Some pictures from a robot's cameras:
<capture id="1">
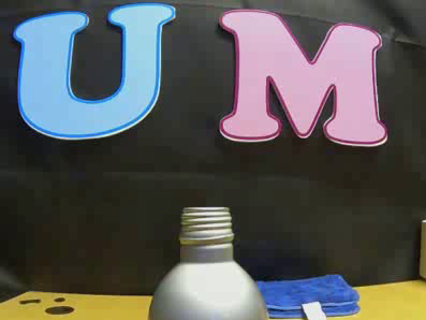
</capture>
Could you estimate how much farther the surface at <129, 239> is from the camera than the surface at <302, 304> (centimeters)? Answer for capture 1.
9.1 cm
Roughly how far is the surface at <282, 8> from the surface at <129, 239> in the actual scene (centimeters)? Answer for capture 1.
56.5 cm
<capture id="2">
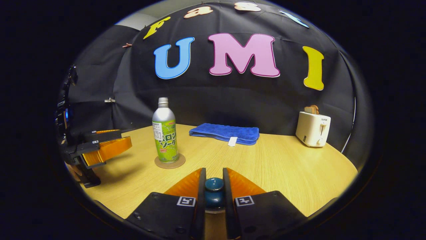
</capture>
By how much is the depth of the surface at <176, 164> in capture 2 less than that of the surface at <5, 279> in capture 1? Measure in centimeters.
24.3 cm
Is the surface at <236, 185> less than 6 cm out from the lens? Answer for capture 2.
no
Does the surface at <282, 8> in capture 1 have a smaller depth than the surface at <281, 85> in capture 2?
no
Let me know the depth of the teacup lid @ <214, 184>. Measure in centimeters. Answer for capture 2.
10.6 cm
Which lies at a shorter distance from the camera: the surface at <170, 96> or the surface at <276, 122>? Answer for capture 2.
the surface at <276, 122>
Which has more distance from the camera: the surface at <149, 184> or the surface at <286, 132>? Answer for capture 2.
the surface at <286, 132>
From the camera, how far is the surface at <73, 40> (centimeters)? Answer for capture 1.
56.3 cm
